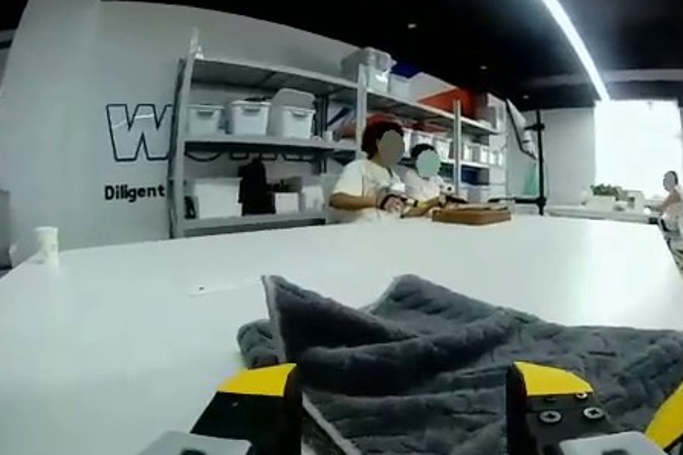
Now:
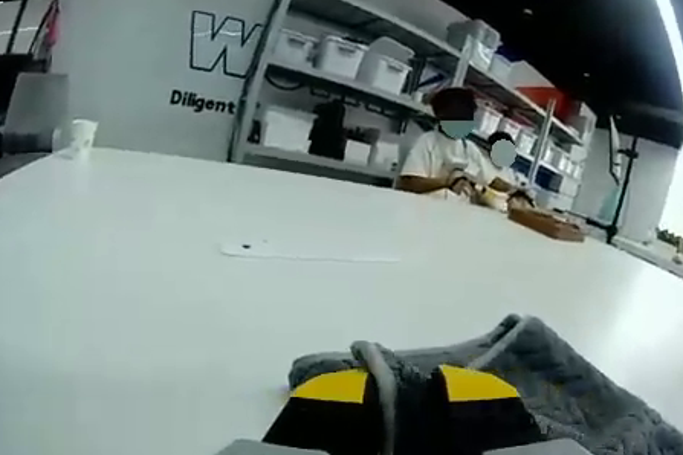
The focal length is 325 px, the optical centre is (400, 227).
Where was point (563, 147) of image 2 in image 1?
[480, 141]
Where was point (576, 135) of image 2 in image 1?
[489, 126]
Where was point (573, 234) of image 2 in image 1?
[498, 216]
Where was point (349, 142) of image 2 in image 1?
[277, 196]
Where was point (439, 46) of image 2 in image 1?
[336, 83]
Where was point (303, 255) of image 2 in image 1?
[245, 285]
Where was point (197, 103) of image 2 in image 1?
[130, 193]
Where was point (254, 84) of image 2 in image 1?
[177, 163]
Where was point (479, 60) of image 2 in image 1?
[376, 85]
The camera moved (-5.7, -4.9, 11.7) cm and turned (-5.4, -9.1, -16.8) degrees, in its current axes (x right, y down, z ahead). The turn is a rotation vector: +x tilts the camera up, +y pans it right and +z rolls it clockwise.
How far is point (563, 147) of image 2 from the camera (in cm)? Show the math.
Same point in image 1: (480, 141)
Lens distortion: too large to triangulate
Depth by eye ≈ 413.8 cm
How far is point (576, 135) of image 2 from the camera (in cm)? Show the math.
Same point in image 1: (489, 126)
Lens distortion: too large to triangulate
Depth by eye ≈ 383.8 cm
